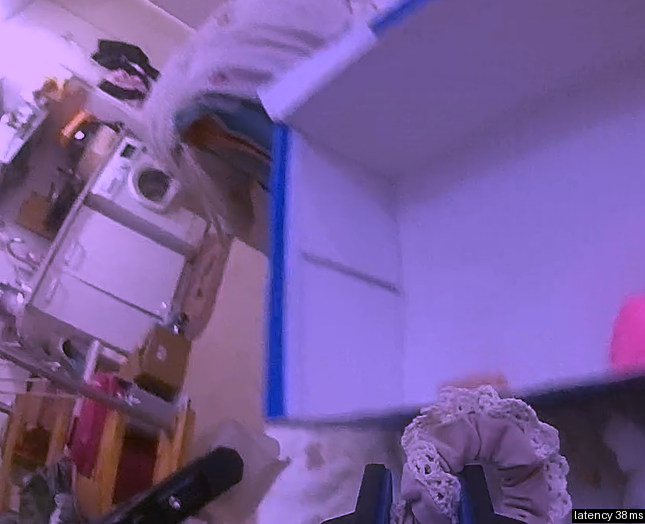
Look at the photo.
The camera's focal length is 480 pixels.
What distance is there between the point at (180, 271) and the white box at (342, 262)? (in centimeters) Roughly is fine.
275 centimetres
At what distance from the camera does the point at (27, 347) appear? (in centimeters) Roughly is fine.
235 centimetres
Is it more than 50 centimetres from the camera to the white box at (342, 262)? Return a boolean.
false
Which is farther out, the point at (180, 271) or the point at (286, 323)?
the point at (180, 271)
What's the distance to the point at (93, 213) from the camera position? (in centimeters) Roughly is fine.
269 centimetres
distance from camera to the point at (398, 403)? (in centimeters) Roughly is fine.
34 centimetres
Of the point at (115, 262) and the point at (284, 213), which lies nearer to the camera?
the point at (284, 213)
